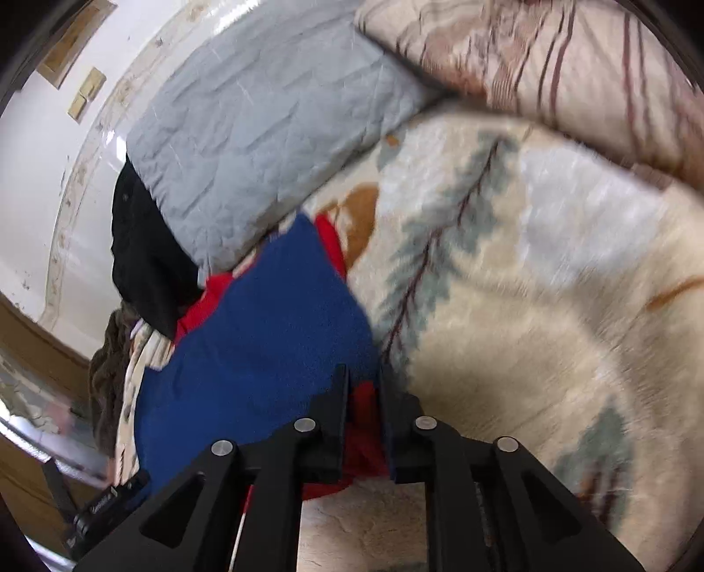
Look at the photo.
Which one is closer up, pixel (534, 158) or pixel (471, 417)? pixel (471, 417)
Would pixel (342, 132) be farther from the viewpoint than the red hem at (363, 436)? yes
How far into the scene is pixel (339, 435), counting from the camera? about 73 mm
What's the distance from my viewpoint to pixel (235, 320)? about 206 mm
